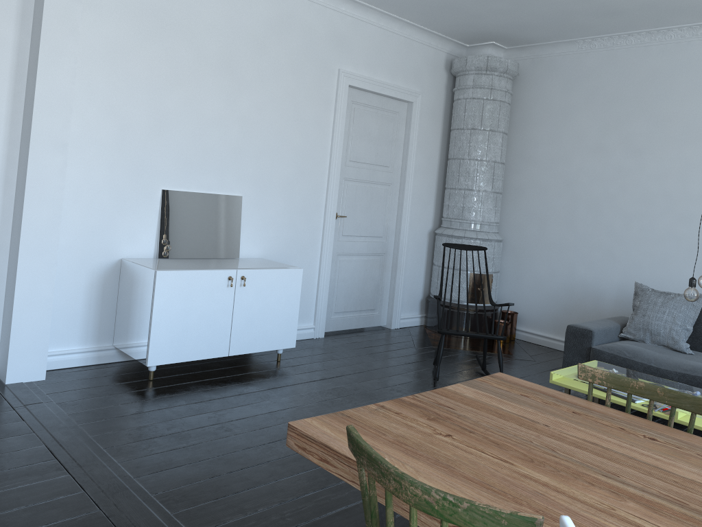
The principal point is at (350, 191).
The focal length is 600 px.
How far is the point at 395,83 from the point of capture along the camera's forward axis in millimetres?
6078

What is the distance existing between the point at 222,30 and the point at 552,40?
3.38 m

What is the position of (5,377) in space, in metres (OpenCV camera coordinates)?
(-2.07, 1.11, 3.62)

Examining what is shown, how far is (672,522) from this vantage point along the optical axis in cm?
127

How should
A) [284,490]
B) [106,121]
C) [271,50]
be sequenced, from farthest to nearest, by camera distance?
[271,50] → [106,121] → [284,490]

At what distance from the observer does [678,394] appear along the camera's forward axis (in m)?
1.90

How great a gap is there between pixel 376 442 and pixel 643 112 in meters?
5.05

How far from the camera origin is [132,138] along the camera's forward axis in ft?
14.0

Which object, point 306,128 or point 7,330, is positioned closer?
point 7,330

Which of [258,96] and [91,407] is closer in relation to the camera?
[91,407]

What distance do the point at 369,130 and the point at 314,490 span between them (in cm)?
378

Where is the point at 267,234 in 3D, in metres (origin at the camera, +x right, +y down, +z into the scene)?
(-0.71, 0.36, 5.10)

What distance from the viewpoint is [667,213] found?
5.39 metres

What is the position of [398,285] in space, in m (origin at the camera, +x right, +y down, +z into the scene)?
(0.49, 0.97, 6.25)

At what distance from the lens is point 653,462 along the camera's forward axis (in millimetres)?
1577

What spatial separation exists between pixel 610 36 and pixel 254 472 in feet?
16.4

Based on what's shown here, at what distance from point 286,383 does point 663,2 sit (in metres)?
4.12

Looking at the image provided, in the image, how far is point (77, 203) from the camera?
4.03m

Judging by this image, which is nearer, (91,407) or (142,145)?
(91,407)

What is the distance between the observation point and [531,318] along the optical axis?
6.26m

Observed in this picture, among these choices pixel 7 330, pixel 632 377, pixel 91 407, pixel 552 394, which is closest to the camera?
pixel 552 394

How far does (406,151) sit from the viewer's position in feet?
20.5

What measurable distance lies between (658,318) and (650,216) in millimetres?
1130
